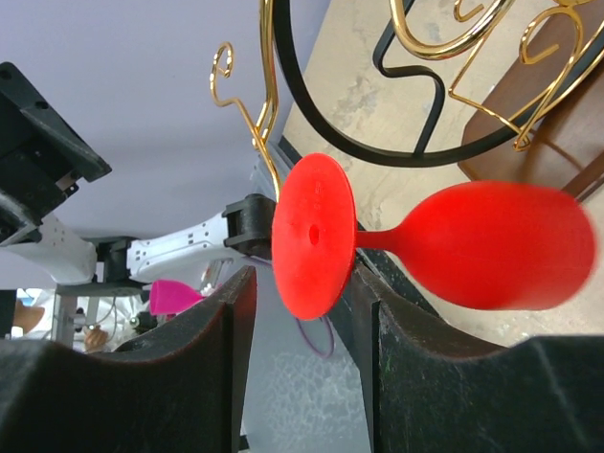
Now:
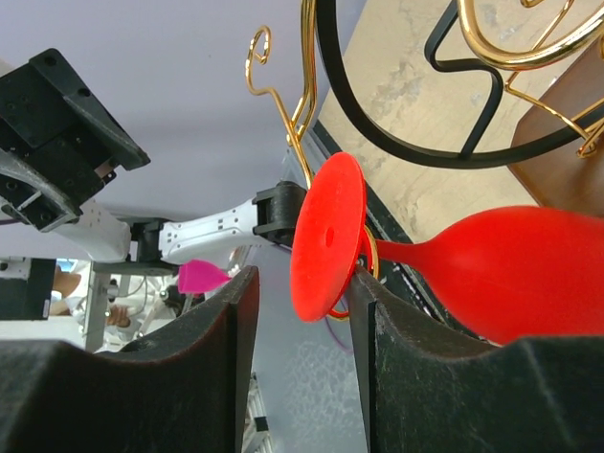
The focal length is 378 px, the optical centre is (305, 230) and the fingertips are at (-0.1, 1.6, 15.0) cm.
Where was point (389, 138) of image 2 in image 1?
[350, 142]
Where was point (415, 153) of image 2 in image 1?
[376, 155]
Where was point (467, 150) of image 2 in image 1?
[419, 149]
